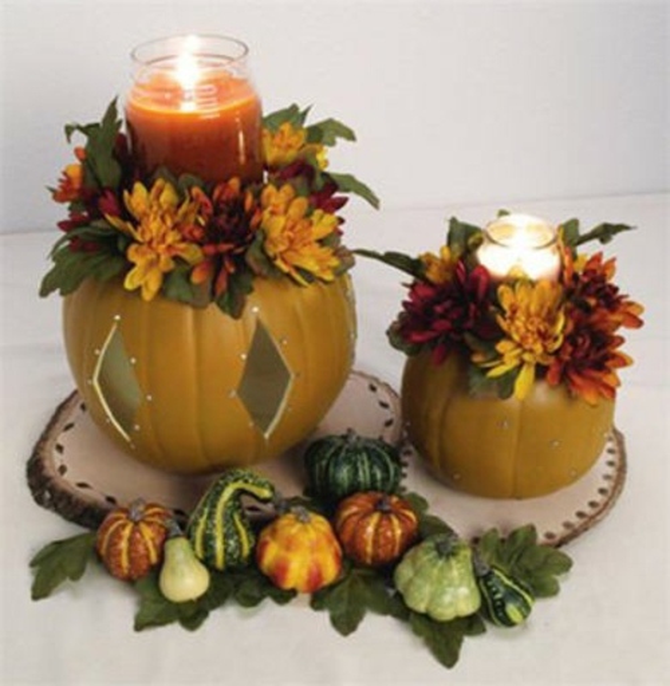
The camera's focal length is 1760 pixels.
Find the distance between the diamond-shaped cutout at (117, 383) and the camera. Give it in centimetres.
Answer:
132.0 cm
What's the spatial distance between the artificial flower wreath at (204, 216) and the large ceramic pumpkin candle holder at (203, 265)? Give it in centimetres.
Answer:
3.6 cm
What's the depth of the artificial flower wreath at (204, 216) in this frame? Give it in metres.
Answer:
1.260 m
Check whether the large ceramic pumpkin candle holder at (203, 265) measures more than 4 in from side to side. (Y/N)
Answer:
Y
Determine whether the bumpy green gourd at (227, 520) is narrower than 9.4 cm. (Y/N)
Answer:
Y
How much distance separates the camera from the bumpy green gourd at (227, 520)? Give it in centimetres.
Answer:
128.7 cm
